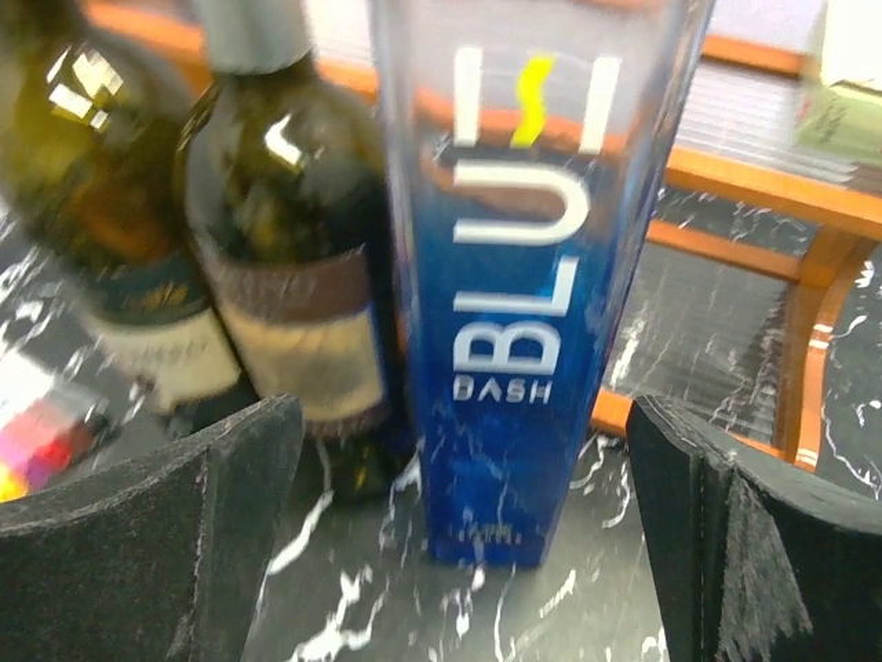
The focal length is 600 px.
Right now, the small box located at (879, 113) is 9.0 in from the gripper tips.
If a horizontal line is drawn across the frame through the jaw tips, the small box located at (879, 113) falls above it.
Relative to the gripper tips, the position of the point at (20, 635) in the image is lower.
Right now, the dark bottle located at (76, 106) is 6.1 in from the gripper tips.
